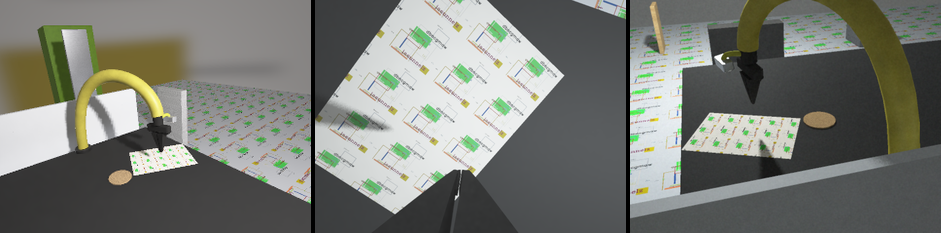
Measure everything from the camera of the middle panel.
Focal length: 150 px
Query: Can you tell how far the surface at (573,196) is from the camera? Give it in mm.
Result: 220 mm
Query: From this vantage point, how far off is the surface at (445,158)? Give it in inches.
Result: 7.9 in
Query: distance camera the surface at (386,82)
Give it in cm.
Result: 18.1 cm
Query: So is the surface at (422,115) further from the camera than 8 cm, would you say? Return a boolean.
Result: true
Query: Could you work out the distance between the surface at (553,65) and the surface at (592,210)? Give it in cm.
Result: 23.0 cm
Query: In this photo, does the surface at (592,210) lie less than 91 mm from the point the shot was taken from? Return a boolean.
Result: false
